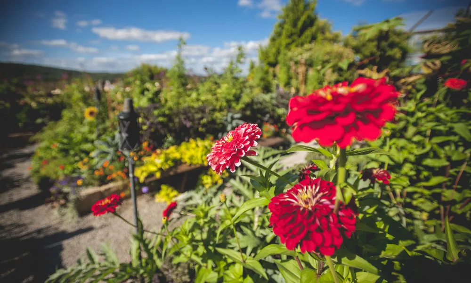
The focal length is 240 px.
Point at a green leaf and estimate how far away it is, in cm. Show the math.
Location: (309, 149)
Edge pixels: (286, 150), (331, 153)
Size in pixels = √((331 - 286)² + (153 - 150)²) = 45 px
True size ≈ 4.9 cm
Depth = focal length × true size / size in pixels = 240 × 4.9 / 45 = 26.1 cm
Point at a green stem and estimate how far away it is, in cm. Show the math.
Location: (340, 179)
Edge pixels: (336, 212), (344, 148)
Size in pixels = √((344 - 336)² + (212 - 148)²) = 64 px
True size ≈ 5.7 cm
Depth = focal length × true size / size in pixels = 240 × 5.7 / 64 = 21.4 cm
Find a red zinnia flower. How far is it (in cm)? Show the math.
Location: (343, 112)
Edge pixels: (289, 124), (396, 99)
Size in pixels = √((396 - 289)² + (124 - 99)²) = 110 px
True size ≈ 9.3 cm
Depth = focal length × true size / size in pixels = 240 × 9.3 / 110 = 20.3 cm
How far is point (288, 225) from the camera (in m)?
0.232
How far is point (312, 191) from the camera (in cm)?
24.4
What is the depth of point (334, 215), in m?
0.227
